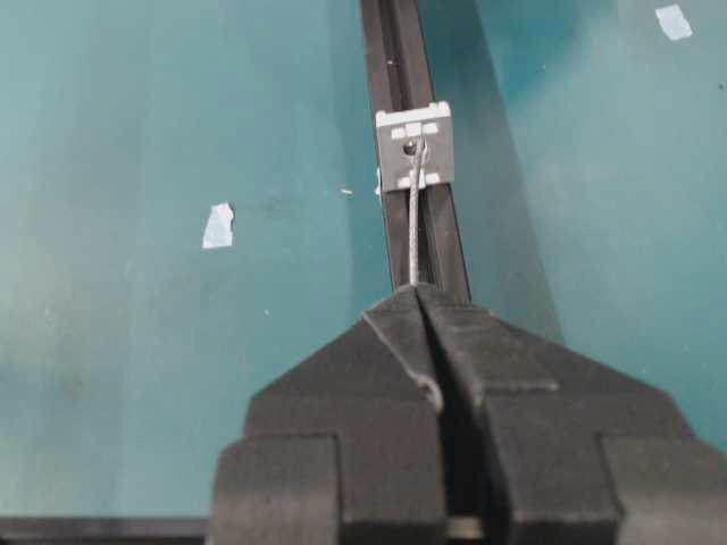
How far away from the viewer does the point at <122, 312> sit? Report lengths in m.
about 0.243 m
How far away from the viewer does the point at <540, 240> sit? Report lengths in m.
about 0.238 m
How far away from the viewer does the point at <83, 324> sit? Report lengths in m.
about 0.242 m
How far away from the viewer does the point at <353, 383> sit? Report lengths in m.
about 0.093 m
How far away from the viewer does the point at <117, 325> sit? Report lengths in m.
about 0.240 m
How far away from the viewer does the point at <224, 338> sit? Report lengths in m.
about 0.233 m
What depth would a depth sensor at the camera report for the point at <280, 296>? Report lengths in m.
about 0.238 m
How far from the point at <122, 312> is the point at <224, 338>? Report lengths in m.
about 0.038 m
